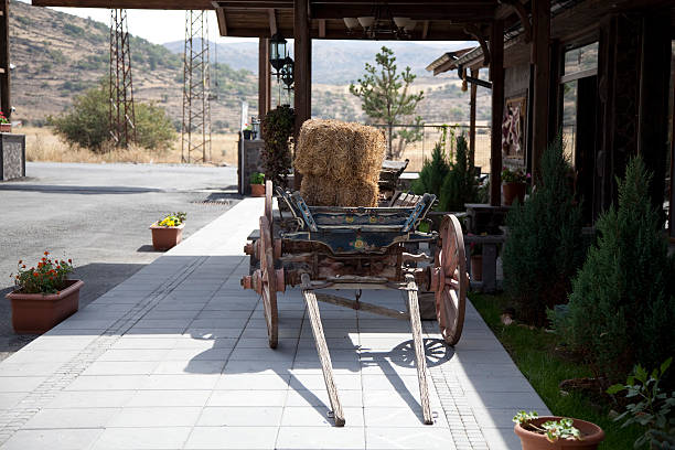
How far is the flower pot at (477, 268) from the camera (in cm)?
914.1
